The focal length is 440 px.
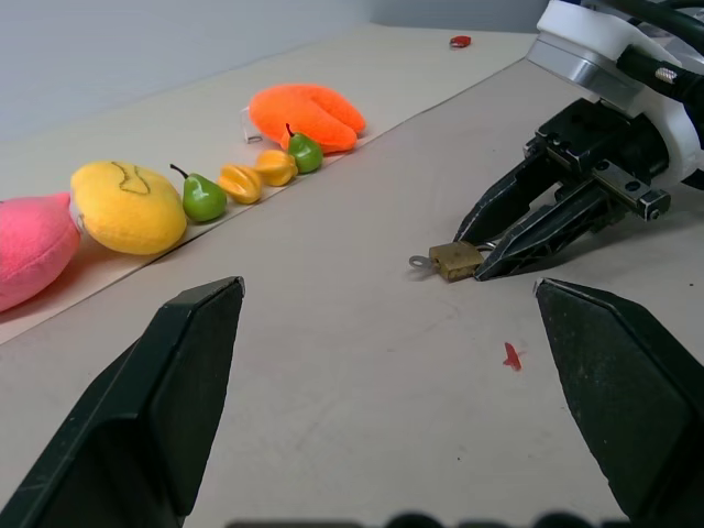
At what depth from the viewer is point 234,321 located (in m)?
0.10

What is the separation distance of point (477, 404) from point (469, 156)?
0.24 m

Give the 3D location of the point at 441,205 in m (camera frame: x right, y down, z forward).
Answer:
(0.064, -0.042, 0.306)

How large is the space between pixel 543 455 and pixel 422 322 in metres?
0.08

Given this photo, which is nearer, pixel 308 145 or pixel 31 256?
pixel 31 256

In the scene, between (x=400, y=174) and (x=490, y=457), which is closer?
(x=490, y=457)

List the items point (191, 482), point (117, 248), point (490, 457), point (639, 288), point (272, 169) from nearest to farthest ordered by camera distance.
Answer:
point (191, 482)
point (490, 457)
point (639, 288)
point (117, 248)
point (272, 169)

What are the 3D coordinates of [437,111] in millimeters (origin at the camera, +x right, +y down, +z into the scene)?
(92, -162, 455)

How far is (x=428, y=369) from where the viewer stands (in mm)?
198

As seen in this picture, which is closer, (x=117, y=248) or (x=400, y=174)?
(x=117, y=248)

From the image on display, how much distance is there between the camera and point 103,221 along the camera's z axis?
0.26m

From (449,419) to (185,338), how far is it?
136 mm

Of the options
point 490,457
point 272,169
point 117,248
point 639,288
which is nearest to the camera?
point 490,457

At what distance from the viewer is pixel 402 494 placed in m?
0.15

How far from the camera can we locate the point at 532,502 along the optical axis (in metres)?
0.15

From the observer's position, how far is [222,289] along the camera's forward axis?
0.297 feet

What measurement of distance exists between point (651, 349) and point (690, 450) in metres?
0.01

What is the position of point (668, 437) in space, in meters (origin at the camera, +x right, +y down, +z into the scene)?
(0.046, 0.025, 0.062)

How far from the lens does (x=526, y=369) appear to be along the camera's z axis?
191 millimetres

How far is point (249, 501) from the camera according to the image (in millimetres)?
159

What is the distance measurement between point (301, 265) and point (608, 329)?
20.9 cm

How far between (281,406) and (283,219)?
0.16m

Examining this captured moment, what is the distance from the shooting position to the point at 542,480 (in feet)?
0.50
